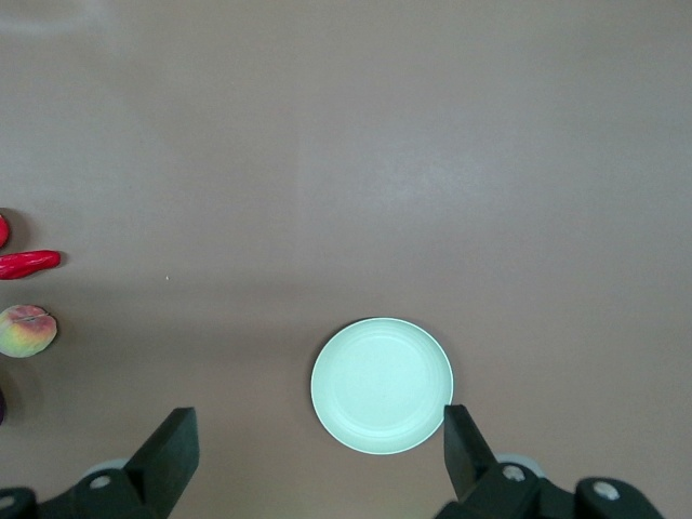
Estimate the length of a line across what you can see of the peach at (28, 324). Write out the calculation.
True size ≈ 7.7 cm
Edge pixels: (28, 305), (28, 356)
Size in pixels = 356 - 305 = 51 px
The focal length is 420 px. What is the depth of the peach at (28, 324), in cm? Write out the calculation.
Depth = focal length × true size / size in pixels = 420 × 7.7 / 51 = 63.4 cm
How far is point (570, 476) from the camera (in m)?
0.691
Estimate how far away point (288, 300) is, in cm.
66.2
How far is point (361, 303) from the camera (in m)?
0.663
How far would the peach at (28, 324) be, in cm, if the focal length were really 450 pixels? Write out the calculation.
Depth = focal length × true size / size in pixels = 450 × 7.7 / 51 = 67.9 cm
